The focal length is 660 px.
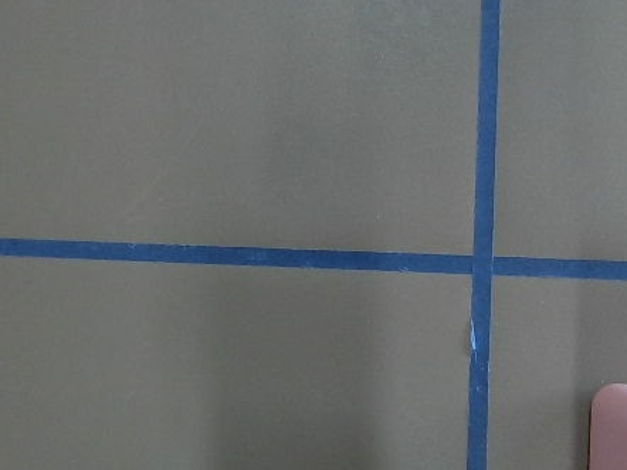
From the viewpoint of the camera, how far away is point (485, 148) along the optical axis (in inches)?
13.64

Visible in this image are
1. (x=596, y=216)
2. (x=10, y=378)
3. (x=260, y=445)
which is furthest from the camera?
(x=10, y=378)

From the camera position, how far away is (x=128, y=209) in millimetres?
376

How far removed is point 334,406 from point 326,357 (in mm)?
27

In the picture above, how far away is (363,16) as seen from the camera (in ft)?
1.179

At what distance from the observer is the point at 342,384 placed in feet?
1.160

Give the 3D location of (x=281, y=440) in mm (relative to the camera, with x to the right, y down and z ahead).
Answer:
(-17, 111, 357)

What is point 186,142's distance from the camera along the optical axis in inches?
14.66

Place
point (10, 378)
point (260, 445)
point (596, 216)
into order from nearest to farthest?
point (596, 216)
point (260, 445)
point (10, 378)

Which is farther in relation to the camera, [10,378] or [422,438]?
[10,378]

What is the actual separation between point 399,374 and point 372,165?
11.3 centimetres

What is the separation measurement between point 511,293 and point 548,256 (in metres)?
0.027

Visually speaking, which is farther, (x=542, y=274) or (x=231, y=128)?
(x=231, y=128)

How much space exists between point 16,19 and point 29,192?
0.102 m

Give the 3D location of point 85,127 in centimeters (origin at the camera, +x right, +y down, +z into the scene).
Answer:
(-13.0, -6.2, 38.2)

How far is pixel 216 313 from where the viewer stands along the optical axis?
366mm

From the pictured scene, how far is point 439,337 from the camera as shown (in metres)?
0.347

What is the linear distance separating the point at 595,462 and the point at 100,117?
32.1 centimetres

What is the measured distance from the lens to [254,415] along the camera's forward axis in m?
0.360

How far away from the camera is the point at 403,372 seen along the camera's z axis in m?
0.349

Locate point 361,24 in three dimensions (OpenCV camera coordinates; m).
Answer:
(0.026, -0.116, 0.360)

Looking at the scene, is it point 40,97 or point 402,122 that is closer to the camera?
point 402,122

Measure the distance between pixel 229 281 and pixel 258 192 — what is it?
5.2cm
